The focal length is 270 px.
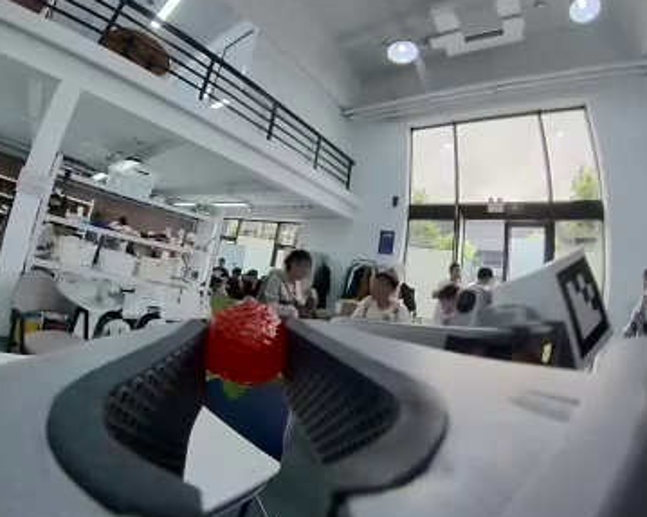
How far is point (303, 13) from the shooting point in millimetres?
3798

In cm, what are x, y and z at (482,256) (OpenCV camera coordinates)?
(289.3, 6.3, 497.2)

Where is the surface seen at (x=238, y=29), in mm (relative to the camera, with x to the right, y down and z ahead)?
(-1327, -4097, 3610)

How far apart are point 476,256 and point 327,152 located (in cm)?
340.6

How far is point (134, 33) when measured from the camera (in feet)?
5.997

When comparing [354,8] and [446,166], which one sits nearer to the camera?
[354,8]

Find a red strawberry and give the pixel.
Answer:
(244, 343)

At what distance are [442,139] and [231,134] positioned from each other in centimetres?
453.2

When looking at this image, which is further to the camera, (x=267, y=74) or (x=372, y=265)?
(x=372, y=265)

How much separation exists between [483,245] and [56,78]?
21.346 feet

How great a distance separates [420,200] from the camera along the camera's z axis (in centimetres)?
551.4

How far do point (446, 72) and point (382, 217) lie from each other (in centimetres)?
335.3

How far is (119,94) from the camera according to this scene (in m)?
1.750

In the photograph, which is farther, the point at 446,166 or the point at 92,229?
the point at 446,166

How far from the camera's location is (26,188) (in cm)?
128.6

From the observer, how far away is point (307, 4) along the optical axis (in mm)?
3581

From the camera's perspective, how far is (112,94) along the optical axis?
169.3cm

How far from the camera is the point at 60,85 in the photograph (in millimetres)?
1281
